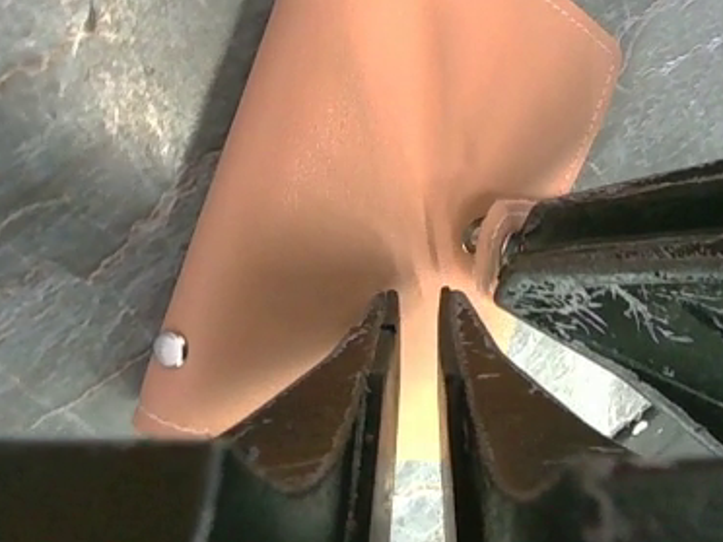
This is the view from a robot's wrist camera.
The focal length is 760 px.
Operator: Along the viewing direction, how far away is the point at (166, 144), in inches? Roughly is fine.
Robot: 5 inches
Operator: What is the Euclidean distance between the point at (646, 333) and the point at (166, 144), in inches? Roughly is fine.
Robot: 4 inches
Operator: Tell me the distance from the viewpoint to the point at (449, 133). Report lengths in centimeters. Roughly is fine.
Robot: 15 centimeters
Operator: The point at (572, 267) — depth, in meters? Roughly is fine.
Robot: 0.13 meters
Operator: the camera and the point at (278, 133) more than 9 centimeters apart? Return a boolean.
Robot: true
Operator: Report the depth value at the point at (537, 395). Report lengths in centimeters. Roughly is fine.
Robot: 9 centimeters
